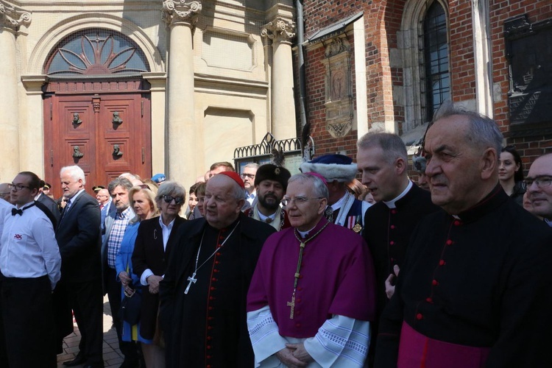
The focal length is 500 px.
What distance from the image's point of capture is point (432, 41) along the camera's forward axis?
29.4 feet

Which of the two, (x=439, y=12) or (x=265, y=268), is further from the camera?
(x=439, y=12)

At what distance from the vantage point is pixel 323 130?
10.3m

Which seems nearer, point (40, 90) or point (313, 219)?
point (313, 219)

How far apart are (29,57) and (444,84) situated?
9.22 metres

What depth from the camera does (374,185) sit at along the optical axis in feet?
9.45

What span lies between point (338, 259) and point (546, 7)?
5317 millimetres

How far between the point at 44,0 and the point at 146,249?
973 cm

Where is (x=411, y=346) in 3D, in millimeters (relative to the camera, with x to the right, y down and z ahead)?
(546, 652, 2016)

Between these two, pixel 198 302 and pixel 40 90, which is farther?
pixel 40 90

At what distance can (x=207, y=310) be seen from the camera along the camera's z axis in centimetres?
342

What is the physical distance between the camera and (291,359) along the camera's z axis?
2793 mm

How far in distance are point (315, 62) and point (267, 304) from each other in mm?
8108

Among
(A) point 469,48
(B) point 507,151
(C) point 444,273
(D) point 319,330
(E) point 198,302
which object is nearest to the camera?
(C) point 444,273

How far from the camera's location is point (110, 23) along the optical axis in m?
12.1

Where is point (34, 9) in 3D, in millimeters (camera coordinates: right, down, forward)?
(-5687, -4111, 11797)

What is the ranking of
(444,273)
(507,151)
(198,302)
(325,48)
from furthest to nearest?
(325,48) → (507,151) → (198,302) → (444,273)

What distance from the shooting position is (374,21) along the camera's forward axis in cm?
902

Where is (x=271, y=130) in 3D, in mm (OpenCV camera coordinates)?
(-105, -1379, 12961)

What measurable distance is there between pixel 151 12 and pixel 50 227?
852cm

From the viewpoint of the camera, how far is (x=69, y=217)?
18.6 ft

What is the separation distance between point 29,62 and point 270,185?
9474 mm

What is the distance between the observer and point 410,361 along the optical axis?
6.58ft
